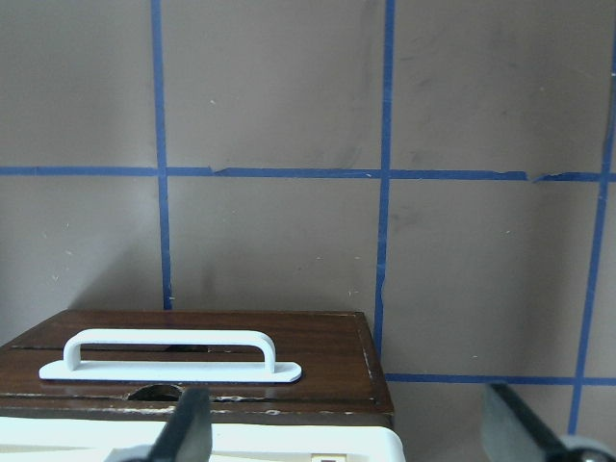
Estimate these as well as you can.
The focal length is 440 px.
<question>Work out how far point (487, 334) is from the camera's viewpoint.</question>
<answer>Approx. 513 mm</answer>
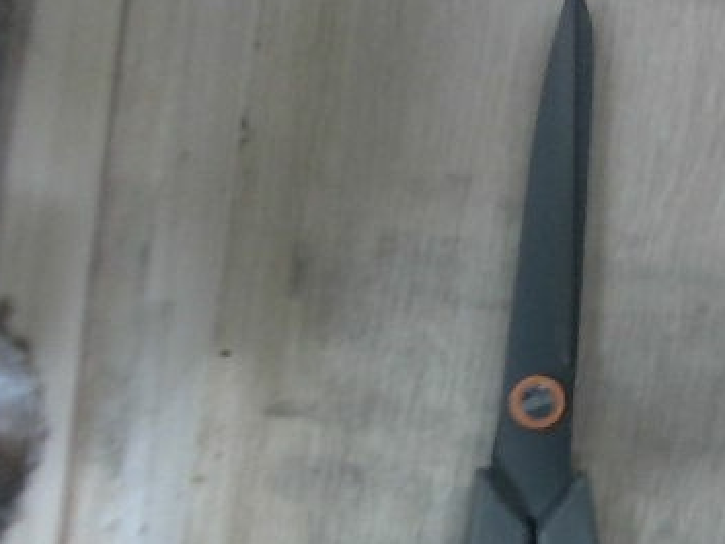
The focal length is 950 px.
<question>Work out how far point (25, 456) is from the camera's viewpoint.</question>
<answer>Approx. 150 mm</answer>
